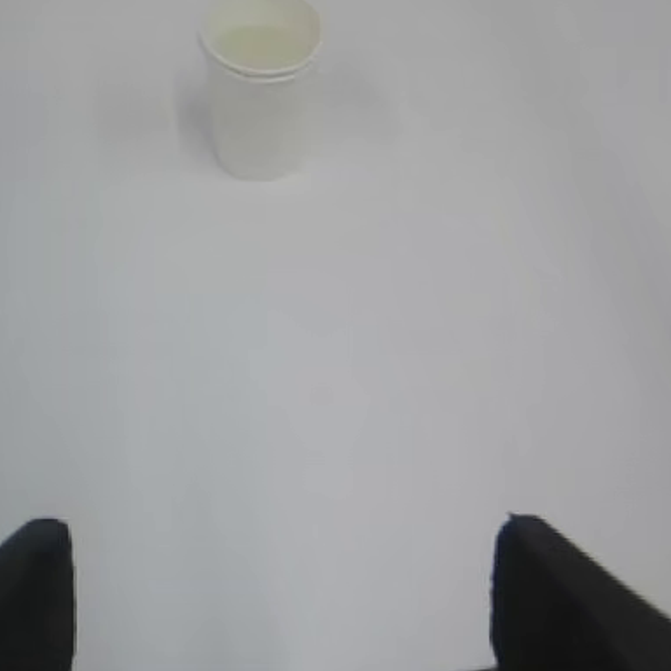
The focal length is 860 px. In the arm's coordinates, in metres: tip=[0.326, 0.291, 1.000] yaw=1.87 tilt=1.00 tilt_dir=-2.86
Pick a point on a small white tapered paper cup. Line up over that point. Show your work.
Small white tapered paper cup: pixel (262, 81)
Spot straight below the gripper: below the image
Error right in the image ≈ -0.003 m
Error up in the image ≈ 0.318 m
Image right, in the arm's axes = (cos(yaw), sin(yaw)) = (cos(1.87), sin(1.87)) = (-0.295, 0.956)
Image up, in the arm's axes = (-sin(yaw), cos(yaw)) = (-0.956, -0.295)
Move = error right × image right + error up × image up = -0.003 × (-0.295, 0.956) + 0.318 × (-0.956, -0.295) = (-0.303, -0.097) m
Goal = tip + move = (0.326, 0.291) + (-0.303, -0.097) = (0.023, 0.194) m
Distance to move = √((-0.303)² + (-0.097)²) = 0.318 m
Lined up already (within 0.02 m)? 0.318 ≥ 0.02, so no
